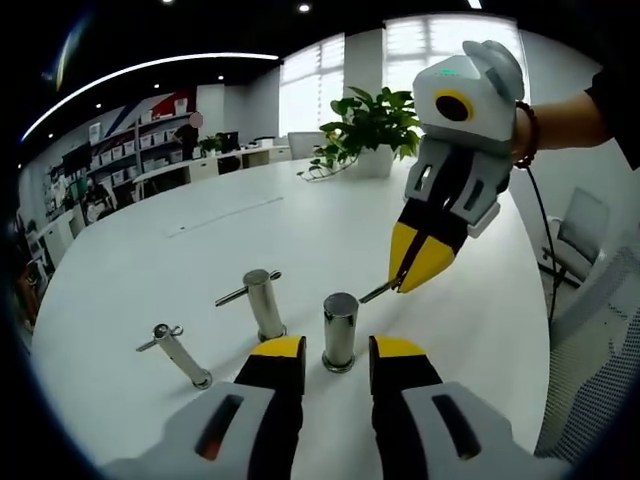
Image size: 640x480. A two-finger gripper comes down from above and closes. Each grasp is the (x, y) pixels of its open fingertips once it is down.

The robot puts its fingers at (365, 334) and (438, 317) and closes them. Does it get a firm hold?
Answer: No

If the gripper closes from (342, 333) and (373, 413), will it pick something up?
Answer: No

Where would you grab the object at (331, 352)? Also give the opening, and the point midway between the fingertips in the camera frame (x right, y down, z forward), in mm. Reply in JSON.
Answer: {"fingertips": [[298, 335], [380, 334]], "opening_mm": 54, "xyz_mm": [5, 60, 129]}

